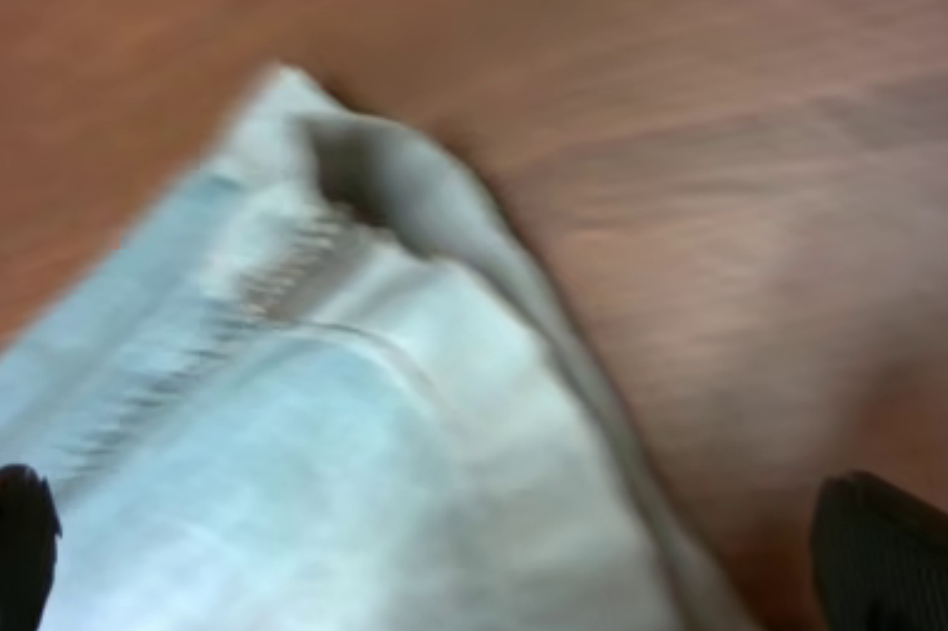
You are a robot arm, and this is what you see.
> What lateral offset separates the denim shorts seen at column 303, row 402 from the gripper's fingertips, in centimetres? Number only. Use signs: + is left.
3.3
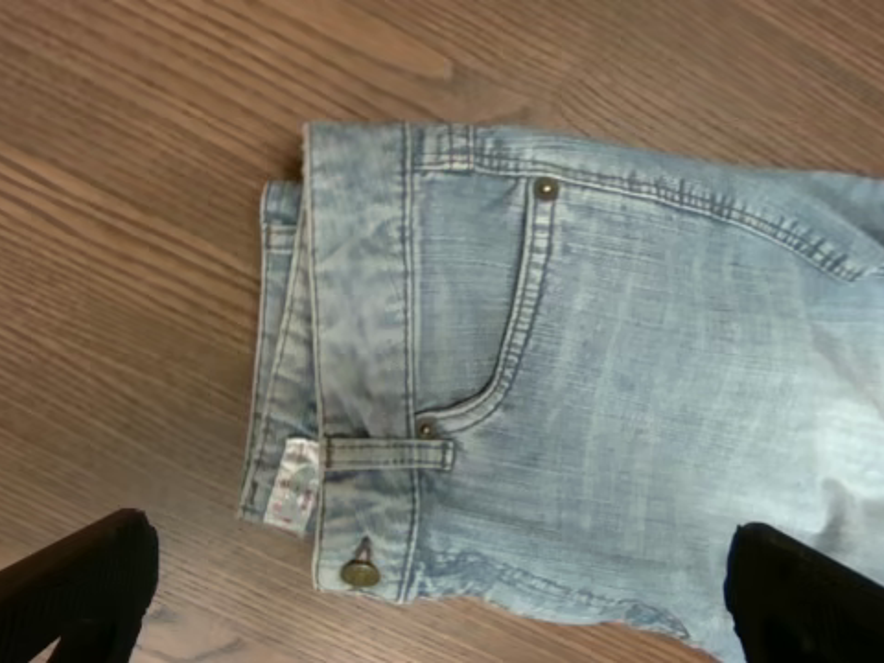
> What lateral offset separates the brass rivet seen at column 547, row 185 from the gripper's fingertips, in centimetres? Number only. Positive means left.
-4.6
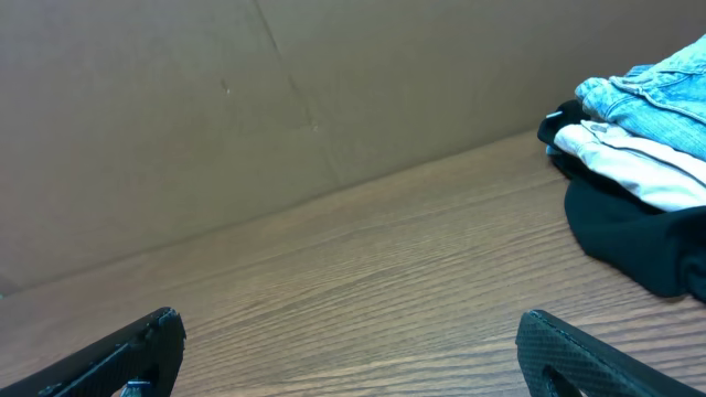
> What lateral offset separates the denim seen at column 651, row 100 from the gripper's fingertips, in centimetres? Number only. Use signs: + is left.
-30.2
